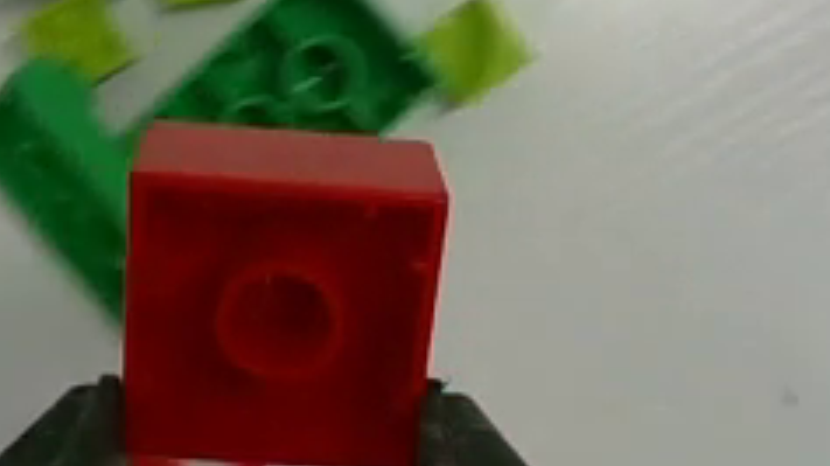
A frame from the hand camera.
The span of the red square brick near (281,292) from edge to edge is 31 mm.
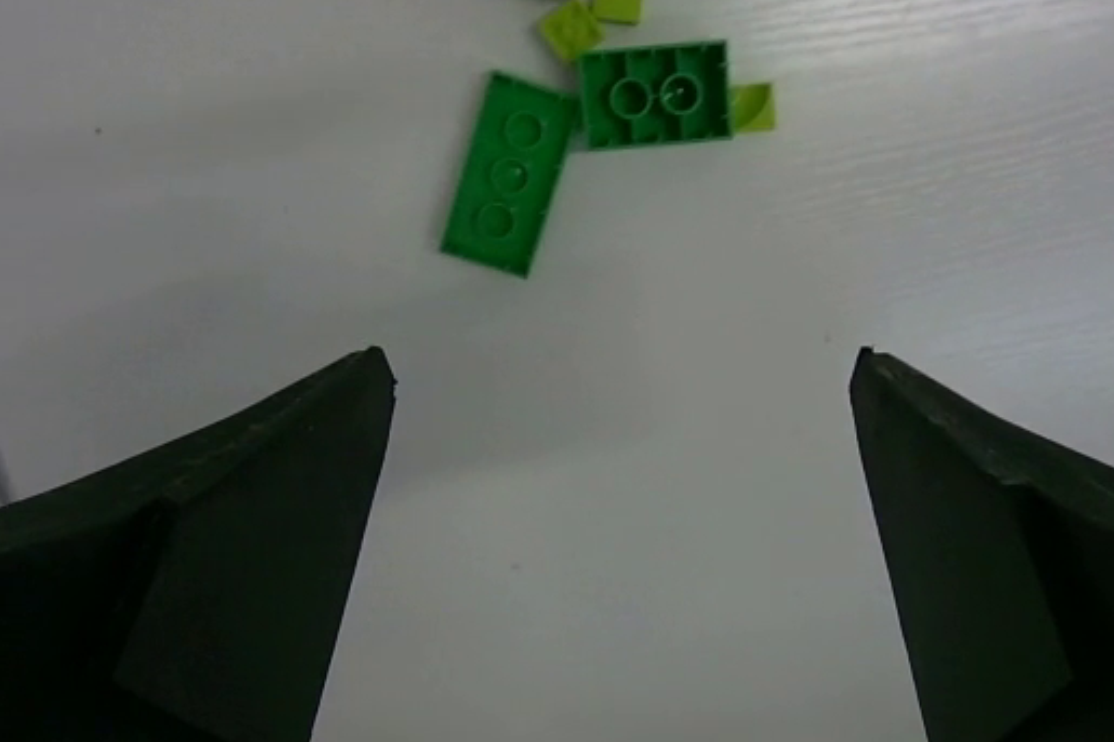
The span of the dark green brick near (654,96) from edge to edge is 31 mm.
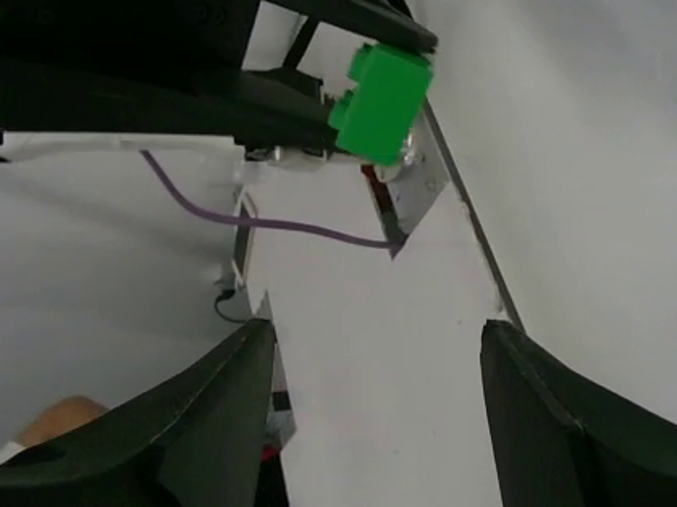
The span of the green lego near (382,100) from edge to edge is 21 mm.
